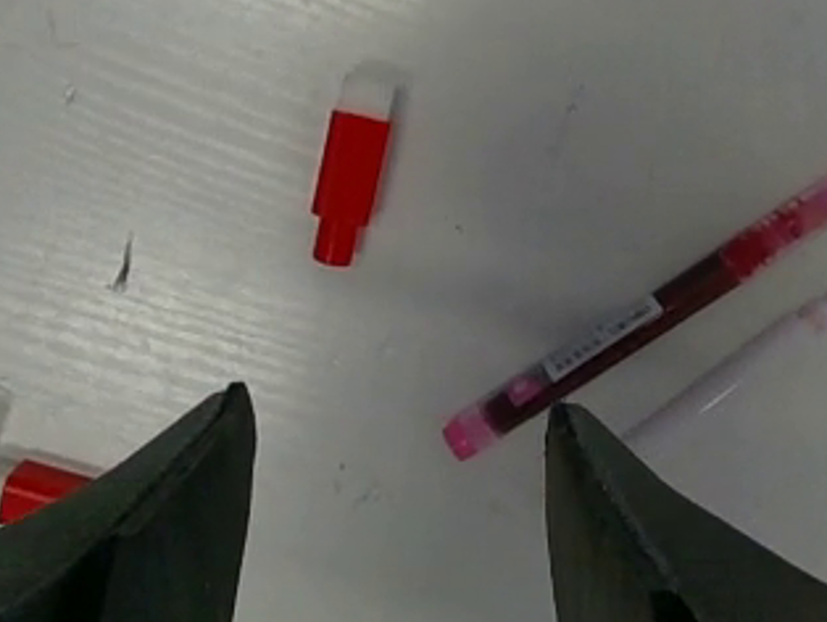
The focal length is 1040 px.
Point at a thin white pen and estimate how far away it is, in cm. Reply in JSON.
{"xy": [823, 312], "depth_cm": 24.1}
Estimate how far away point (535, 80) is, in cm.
22.9
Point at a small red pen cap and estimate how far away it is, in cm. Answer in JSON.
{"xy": [359, 127], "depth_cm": 22.0}
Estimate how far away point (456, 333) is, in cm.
24.3
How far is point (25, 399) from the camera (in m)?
0.24
